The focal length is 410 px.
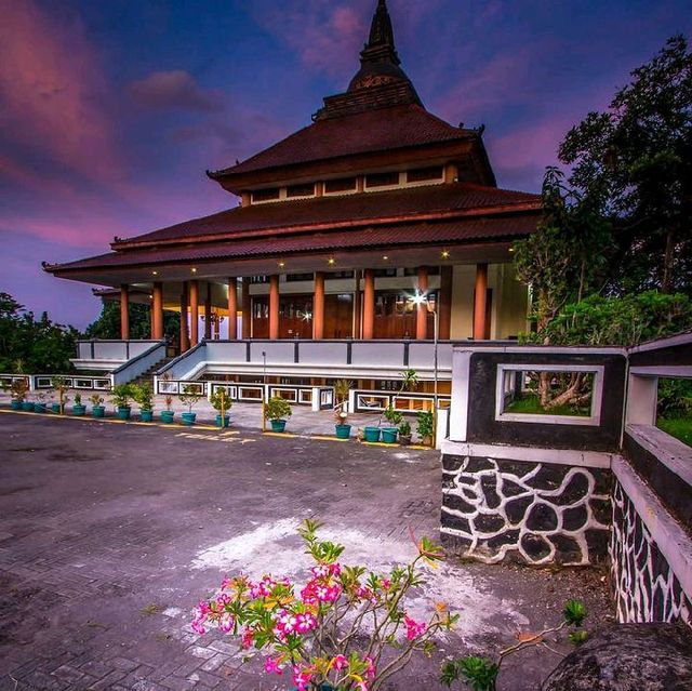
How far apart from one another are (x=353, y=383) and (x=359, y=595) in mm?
15760

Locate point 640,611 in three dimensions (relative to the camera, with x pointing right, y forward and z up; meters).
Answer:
(2.13, 2.98, -1.92)

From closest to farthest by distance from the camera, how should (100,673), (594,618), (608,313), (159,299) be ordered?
(100,673) → (594,618) → (608,313) → (159,299)

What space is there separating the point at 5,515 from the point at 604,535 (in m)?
8.00

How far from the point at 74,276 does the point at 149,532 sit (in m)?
20.9

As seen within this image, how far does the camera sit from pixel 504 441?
491 centimetres

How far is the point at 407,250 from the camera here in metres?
15.7

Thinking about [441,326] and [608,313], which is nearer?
[608,313]

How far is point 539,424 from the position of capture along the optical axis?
4.78 meters

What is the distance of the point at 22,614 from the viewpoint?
149 inches

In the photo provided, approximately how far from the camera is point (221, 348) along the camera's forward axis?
19.7m

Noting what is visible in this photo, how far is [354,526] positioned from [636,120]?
689 inches

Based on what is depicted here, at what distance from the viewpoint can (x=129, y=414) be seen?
14.8m

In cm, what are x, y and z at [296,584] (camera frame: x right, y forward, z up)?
(-51, 426, -246)

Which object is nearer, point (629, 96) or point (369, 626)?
point (369, 626)

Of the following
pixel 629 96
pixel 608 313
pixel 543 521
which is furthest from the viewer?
pixel 629 96

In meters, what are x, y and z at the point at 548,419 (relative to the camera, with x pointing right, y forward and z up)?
(2.33, 4.74, -0.84)

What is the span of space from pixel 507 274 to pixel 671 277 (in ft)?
19.8

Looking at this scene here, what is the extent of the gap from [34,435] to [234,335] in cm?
962

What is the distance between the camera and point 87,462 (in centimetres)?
908

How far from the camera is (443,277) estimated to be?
60.1ft

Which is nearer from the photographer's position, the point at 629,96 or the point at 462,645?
the point at 462,645

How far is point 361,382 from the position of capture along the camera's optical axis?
18.2m
